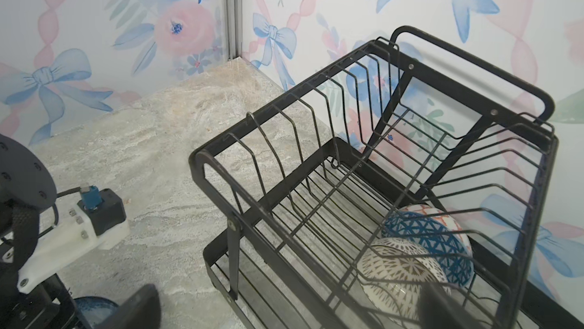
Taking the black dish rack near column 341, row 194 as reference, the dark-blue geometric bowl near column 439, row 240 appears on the right side in the photo.
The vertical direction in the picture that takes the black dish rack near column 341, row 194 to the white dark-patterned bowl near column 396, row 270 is down.
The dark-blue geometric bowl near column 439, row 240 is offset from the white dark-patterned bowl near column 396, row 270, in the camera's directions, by 3.4 cm right, 5.2 cm up and 4.5 cm back.
